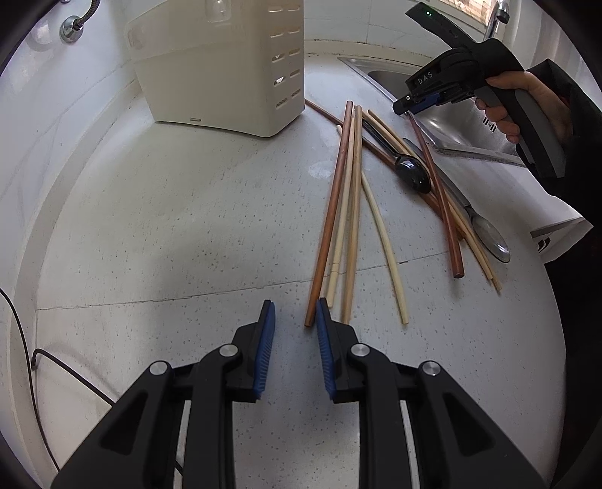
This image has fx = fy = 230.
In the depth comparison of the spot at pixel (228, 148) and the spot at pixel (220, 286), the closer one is the spot at pixel (220, 286).
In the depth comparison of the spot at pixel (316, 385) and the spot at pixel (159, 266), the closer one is the spot at pixel (316, 385).
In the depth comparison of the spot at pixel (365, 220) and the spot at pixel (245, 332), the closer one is the spot at pixel (245, 332).
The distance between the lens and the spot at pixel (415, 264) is 142 mm.
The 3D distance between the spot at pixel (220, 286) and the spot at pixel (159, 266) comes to 52 mm.
